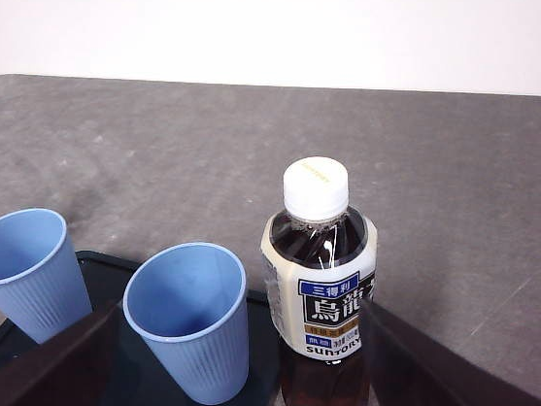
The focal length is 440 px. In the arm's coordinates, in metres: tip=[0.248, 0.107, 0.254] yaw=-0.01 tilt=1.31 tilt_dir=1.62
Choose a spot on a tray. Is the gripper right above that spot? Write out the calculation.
Tray: pixel (141, 385)
Spot straight below the gripper: below the picture
Error right in the picture: about -0.120 m
Error up in the picture: about 0.121 m
Picture right, in the arm's axes = (cos(yaw), sin(yaw)) = (cos(-0.01), sin(-0.01)) = (1.000, -0.010)
Picture up, in the arm's axes = (-sin(yaw), cos(yaw)) = (0.010, 1.000)
Move = error right * picture right + error up * picture up = -0.120 * (1.000, -0.010) + 0.121 * (0.010, 1.000) = (-0.119, 0.122) m
New position = tip + move = (0.248, 0.107) + (-0.119, 0.122) = (0.129, 0.229) m
Distance to move = sqrt((-0.119)^2 + 0.122^2) = 0.170 m
Lined up (within 0.02 m)? 0.170 >= 0.02, so no
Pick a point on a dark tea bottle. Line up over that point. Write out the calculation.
Dark tea bottle: pixel (320, 300)
Spot straight below the gripper: below the picture
Error right in the picture: about 0.026 m
Error up in the picture: about 0.067 m
Picture right, in the arm's axes = (cos(yaw), sin(yaw)) = (cos(-0.01), sin(-0.01)) = (1.000, -0.010)
Picture up, in the arm's axes = (-sin(yaw), cos(yaw)) = (0.010, 1.000)
Move = error right * picture right + error up * picture up = 0.026 * (1.000, -0.010) + 0.067 * (0.010, 1.000) = (0.027, 0.067) m
New position = tip + move = (0.248, 0.107) + (0.027, 0.067) = (0.275, 0.174) m
Distance to move = sqrt(0.027^2 + 0.067^2) = 0.072 m
Lined up before the move (within 0.02 m)? 0.072 >= 0.02, so no
